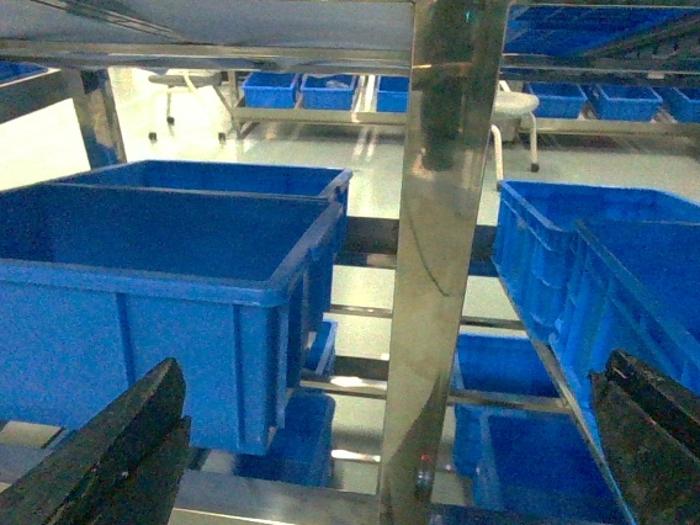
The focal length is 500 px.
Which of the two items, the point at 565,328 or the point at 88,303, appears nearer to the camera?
the point at 88,303

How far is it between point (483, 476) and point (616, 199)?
0.607 meters

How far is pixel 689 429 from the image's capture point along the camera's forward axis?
7.9cm

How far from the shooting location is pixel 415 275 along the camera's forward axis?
26.5 cm

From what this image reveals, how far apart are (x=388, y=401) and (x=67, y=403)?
1.075 ft

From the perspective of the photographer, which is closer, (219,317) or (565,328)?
(219,317)

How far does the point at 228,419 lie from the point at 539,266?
1.531 ft

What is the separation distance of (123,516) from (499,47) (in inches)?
8.63

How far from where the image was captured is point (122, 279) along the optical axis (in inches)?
15.51

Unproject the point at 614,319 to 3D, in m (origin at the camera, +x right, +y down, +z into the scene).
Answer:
(0.253, 0.055, 0.475)

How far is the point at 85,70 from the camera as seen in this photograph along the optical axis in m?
0.996

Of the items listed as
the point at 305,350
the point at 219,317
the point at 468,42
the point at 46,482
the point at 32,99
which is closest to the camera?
the point at 46,482

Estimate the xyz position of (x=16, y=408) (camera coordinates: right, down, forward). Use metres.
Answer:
(-0.322, 0.142, 0.478)

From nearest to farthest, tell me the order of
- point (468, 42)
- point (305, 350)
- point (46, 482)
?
point (46, 482) < point (468, 42) < point (305, 350)

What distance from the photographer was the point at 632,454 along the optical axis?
92 millimetres

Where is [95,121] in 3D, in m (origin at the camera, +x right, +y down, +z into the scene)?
(-0.541, -0.301, 1.054)

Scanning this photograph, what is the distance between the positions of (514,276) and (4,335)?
0.694 m

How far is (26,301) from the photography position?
425 millimetres

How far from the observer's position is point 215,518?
411 mm

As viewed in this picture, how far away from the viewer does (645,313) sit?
403 millimetres

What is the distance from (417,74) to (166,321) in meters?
0.292

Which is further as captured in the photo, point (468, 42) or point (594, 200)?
point (594, 200)

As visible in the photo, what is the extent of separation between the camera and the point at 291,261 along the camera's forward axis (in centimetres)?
44.9
